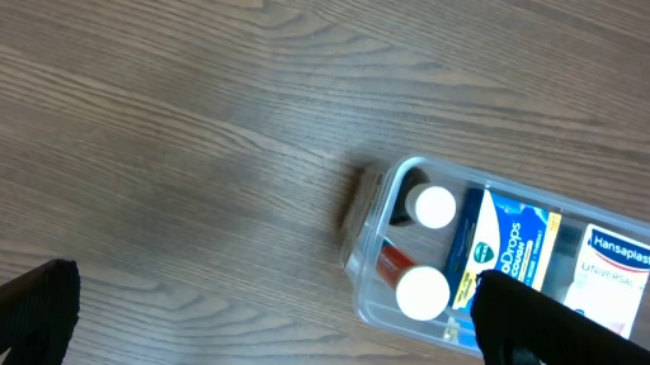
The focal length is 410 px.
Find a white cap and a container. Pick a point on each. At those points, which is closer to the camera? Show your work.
White cap: at (420, 290), depth ≈ 26.0 cm
Container: at (423, 242), depth ≈ 40.5 cm
Depths: 26.0 < 40.5
Closer to the camera: white cap
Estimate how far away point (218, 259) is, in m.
0.386
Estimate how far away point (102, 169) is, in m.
0.376
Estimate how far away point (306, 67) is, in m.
0.394
